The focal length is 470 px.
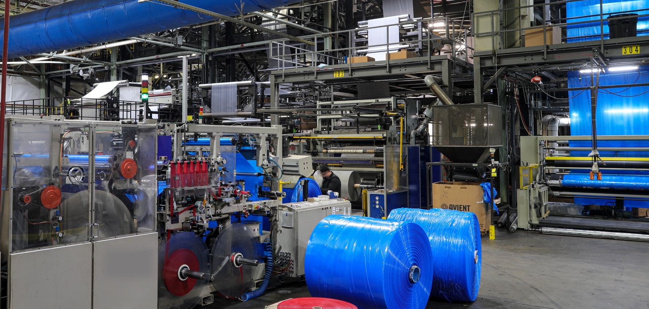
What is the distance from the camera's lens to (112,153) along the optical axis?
4702mm

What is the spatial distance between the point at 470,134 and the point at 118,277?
6826 mm

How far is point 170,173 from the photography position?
17.1 feet

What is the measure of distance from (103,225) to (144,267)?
0.60 meters

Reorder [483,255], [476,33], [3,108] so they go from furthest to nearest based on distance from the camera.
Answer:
[476,33], [483,255], [3,108]

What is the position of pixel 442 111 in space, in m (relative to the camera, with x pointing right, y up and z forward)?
(2.31, 0.83, 9.28)

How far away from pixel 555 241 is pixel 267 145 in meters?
6.32

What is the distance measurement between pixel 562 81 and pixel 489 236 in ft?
17.5

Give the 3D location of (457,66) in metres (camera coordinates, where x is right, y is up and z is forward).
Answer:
(3.08, 2.05, 11.06)

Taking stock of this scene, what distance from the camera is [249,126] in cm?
633

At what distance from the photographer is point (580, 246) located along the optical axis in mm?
9037

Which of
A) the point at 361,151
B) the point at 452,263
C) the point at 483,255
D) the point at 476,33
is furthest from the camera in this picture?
the point at 361,151

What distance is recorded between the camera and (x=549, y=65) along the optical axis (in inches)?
394

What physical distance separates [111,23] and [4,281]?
6.32 meters

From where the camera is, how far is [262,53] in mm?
18600

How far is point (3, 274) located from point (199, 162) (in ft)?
6.95

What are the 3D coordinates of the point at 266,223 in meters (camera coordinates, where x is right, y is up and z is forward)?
(-0.84, -1.00, 6.84)

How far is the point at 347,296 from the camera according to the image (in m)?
4.59

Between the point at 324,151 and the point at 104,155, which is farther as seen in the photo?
the point at 324,151

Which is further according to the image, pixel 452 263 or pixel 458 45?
pixel 458 45

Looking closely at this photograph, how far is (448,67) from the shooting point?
10348 mm

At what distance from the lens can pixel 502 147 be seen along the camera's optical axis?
1070cm

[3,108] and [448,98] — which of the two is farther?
[448,98]
